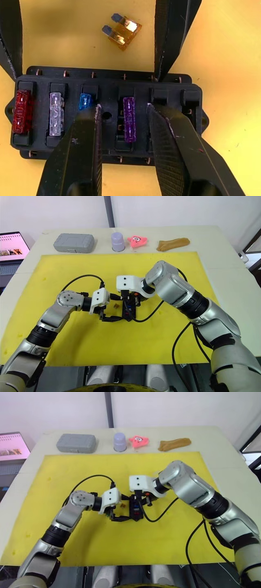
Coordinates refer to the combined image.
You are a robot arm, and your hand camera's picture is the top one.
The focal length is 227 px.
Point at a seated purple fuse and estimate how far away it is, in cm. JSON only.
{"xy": [129, 127], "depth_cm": 9.9}
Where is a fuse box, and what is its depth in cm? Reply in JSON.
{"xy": [106, 118], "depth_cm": 10.8}
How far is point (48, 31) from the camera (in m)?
0.14
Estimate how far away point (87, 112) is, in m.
0.10
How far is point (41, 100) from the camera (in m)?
0.11
